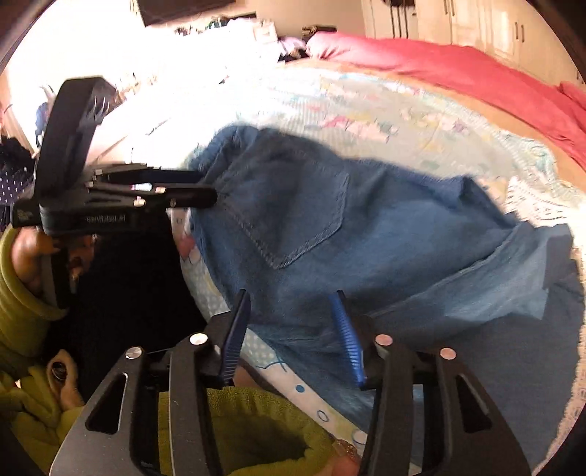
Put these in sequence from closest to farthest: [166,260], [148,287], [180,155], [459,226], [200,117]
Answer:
[459,226]
[148,287]
[166,260]
[180,155]
[200,117]

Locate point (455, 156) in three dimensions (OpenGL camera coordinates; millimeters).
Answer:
(223, 115, -229)

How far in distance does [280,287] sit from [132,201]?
0.381 ft

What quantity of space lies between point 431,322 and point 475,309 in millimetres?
37

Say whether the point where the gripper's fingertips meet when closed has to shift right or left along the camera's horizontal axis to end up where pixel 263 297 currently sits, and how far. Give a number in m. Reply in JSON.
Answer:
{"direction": "left", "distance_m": 0.021}

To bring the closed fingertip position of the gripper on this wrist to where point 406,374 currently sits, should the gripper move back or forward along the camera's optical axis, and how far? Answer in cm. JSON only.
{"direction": "back", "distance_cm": 7.5}

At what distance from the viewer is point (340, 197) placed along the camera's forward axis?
0.182m

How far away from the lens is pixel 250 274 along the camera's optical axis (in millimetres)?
163

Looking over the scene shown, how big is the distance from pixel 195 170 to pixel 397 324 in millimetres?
224

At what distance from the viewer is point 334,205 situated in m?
0.179

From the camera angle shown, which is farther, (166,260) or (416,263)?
(166,260)

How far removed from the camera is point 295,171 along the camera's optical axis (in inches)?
7.88

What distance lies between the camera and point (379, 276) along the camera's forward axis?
0.139 metres

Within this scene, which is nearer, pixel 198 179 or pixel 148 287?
pixel 148 287

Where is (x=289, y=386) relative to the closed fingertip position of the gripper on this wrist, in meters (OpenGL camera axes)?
(-0.002, -0.071, -0.012)

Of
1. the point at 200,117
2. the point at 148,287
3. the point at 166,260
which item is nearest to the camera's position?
the point at 148,287

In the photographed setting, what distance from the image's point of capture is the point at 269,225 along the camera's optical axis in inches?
6.89

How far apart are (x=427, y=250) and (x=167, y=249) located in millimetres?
237

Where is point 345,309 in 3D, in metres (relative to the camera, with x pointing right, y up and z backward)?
(0.025, -0.031, -0.097)

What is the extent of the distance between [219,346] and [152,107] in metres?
1.602

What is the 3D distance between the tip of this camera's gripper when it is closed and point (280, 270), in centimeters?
3.8

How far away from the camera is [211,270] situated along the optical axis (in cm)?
17.4

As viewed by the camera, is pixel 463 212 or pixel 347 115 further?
pixel 347 115

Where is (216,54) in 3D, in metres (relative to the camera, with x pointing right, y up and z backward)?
(-0.507, 1.279, -1.074)

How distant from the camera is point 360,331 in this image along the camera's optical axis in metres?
0.081

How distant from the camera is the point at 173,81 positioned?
1.065 meters

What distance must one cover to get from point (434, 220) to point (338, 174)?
94 mm
